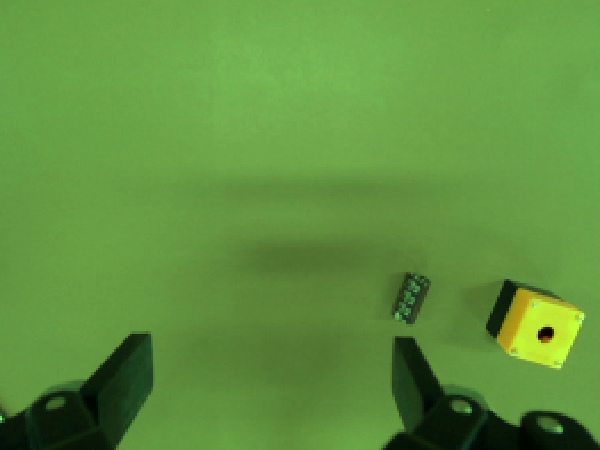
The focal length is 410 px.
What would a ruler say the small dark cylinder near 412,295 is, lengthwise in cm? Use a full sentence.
At full length, the small dark cylinder near 412,295 measures close to 6.5 centimetres.
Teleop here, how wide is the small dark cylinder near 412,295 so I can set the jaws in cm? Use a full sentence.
In reality, the small dark cylinder near 412,295 is 3.2 centimetres wide.
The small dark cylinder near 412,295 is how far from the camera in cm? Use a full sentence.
From where the picture was taken, the small dark cylinder near 412,295 is about 52.2 centimetres away.
